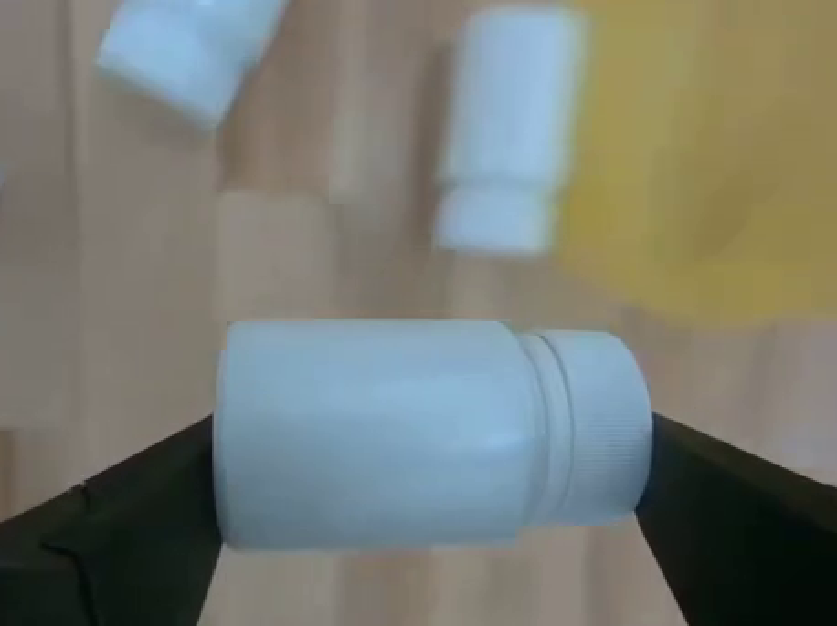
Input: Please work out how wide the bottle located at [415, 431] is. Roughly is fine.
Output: Close to 36 millimeters.
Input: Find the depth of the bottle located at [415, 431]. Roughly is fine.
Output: About 88 millimeters.
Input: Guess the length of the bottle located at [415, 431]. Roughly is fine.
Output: It's 68 millimeters long.
